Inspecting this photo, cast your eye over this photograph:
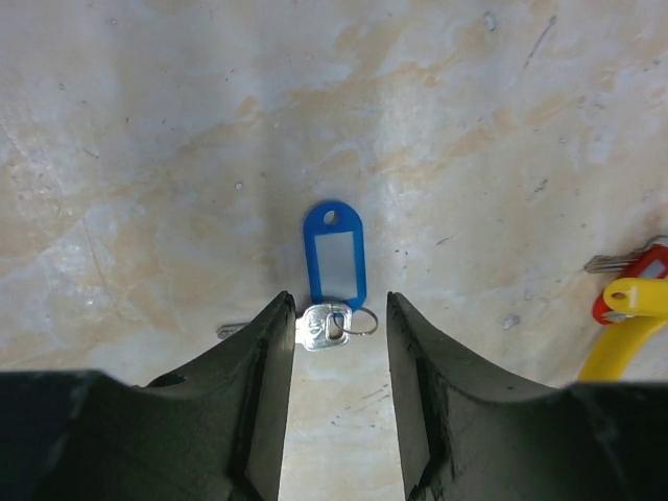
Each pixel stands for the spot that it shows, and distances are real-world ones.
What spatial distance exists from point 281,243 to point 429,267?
0.063 metres

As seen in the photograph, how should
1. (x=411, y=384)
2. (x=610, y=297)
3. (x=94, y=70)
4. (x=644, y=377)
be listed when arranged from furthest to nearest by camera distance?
(x=644, y=377)
(x=610, y=297)
(x=94, y=70)
(x=411, y=384)

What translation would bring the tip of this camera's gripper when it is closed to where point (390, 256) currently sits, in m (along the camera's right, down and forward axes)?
(0.020, -0.017, 0.014)

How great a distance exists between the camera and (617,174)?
0.176 metres

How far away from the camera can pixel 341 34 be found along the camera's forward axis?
0.420 ft

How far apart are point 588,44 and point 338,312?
0.455 feet

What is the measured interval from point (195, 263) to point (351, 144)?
0.069 metres

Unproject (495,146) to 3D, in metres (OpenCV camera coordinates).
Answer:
(0.060, -0.040, 0.156)

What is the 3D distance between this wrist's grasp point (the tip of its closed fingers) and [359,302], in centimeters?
2.1

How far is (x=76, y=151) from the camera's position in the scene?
0.401 ft

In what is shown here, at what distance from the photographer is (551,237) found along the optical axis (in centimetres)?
18.0

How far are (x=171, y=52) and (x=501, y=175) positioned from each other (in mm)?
125

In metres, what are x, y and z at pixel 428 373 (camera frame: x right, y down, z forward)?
(0.017, 0.024, 0.079)

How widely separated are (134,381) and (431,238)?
0.426 ft

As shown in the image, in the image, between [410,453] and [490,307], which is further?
[490,307]

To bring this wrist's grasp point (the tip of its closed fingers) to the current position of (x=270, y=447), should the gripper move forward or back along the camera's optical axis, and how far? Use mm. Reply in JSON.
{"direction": "back", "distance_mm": 52}

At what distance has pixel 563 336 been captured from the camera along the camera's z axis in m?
0.208

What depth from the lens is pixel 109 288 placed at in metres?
0.141

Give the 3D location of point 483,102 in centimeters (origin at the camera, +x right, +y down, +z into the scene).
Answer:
(5.3, -5.4, 14.8)

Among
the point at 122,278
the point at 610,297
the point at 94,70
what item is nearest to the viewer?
the point at 94,70

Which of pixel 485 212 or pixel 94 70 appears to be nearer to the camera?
pixel 94 70

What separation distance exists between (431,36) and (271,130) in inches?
2.44

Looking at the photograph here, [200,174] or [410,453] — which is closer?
[410,453]

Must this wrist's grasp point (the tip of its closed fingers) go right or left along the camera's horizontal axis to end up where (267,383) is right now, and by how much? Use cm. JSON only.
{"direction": "left", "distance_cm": 1.7}

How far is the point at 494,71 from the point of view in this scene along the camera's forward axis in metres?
0.145

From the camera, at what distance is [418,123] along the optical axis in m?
0.145

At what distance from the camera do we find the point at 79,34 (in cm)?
11.2
